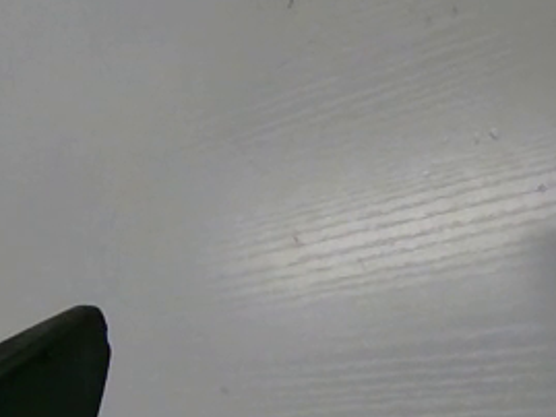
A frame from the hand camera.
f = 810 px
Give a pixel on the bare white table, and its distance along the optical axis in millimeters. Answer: (408, 147), 294 mm
